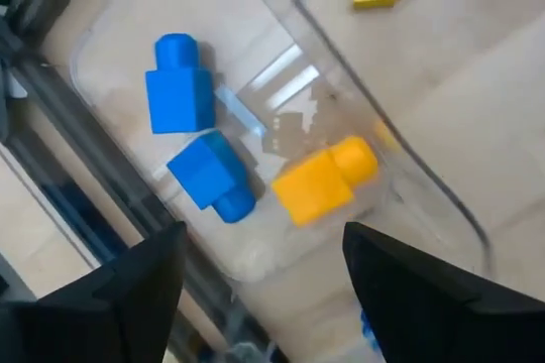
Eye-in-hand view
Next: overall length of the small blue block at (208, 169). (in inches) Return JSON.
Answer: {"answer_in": 2.2}
